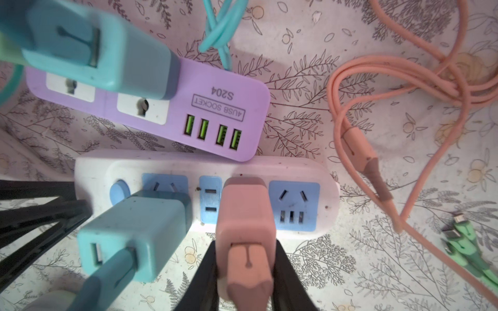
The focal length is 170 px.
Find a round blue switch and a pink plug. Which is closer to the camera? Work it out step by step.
Round blue switch: pixel (120, 190), depth ≈ 12.3 cm
Pink plug: pixel (246, 231), depth ≈ 7.0 cm
Comparison: 7.0 < 12.3
Answer: pink plug
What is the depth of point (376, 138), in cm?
13.5
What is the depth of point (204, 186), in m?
0.12
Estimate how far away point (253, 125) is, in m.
0.11
